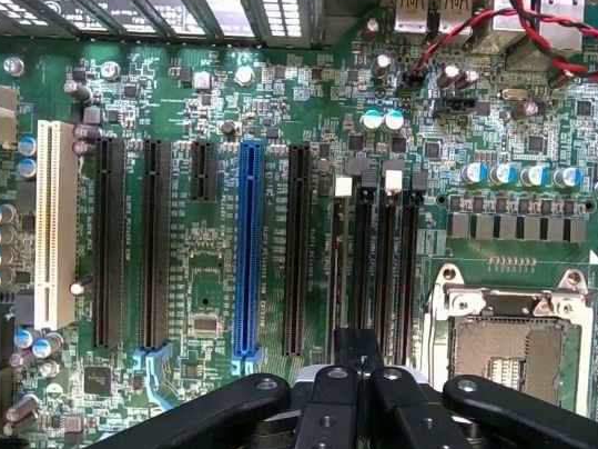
Report the depth value at the point at x=404, y=227. In centimeters, please. Return JSON.
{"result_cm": 18.7}
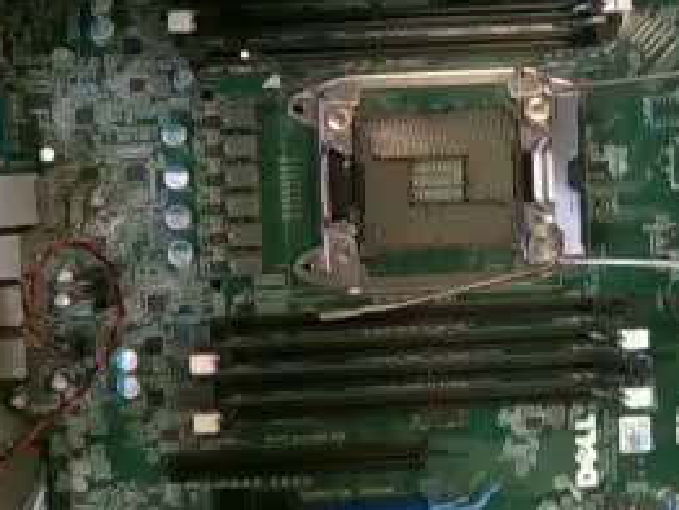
Report the depth value at the point at x=400, y=469. In centimeters, please. Return JSON.
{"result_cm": 36.8}
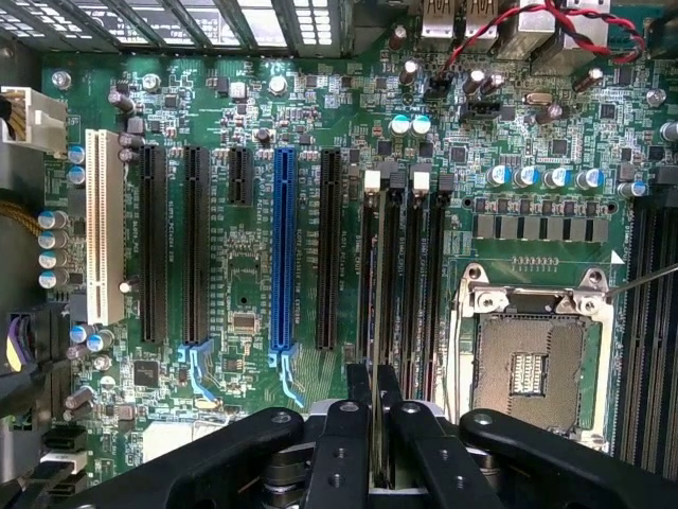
Report the depth value at the point at x=317, y=197. In centimeters, please. Return JSON.
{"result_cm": 19.3}
